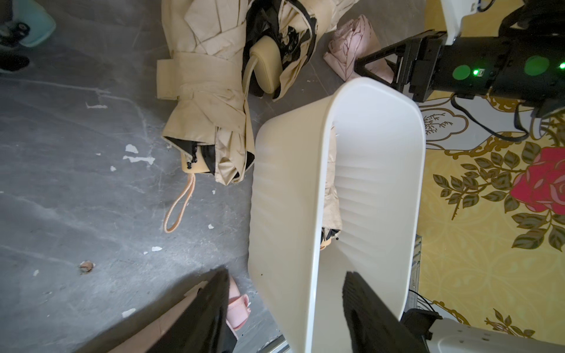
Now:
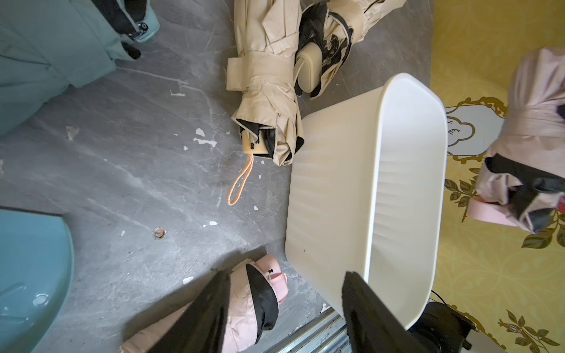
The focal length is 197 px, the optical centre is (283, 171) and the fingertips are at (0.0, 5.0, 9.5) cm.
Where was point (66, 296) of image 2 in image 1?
out of view
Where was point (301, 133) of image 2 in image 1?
[250, 146]
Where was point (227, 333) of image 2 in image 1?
out of view
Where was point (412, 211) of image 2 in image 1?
[386, 223]
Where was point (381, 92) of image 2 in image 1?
[329, 103]
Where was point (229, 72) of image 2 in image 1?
[159, 77]
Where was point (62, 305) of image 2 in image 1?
out of view
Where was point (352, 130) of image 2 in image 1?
[300, 147]
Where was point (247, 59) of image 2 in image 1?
[176, 62]
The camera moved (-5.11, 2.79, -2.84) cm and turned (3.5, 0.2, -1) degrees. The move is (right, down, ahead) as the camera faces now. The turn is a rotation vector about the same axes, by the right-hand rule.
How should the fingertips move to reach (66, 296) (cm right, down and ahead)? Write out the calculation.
In image 1: out of view, so can't triangulate
Estimated depth: about 14.5 cm
Right of the camera: about -16.1 cm
Down from the camera: about 8.7 cm
From the fingertips = (right, down, depth) - fingertips = (-16.1, 8.7, 14.5) - (0.0, 5.0, 9.5) = (-16.1, 3.7, 5.0) cm
Would the fingertips close on that exact spot? no
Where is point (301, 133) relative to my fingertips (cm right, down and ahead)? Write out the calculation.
In image 1: (250, 146)
Lens distortion: small
Corrected for the turn = (250, 146) rotated by (-3.5, -0.2, 1) degrees = (250, 158)
Parallax in x = 250 - 301 = -51 px
Pixels from centre = 250 - 283 = -33 px
Depth = (focal length * move right - pixels from centre * move ahead) / parallax = (197 * (-5.11) - (-33) * (-2.84)) / (-51) = (-1006.67 - 93.72) / (-51) = -1100.39 / (-51) = 21.6 cm
Right of the camera: about 1.9 cm
Down from the camera: about -3.9 cm
From the fingertips = (right, down, depth) - fingertips = (1.9, -3.9, 21.6) - (0.0, 5.0, 9.5) = (1.9, -8.9, 12.1) cm
Would the fingertips close on that exact spot? no
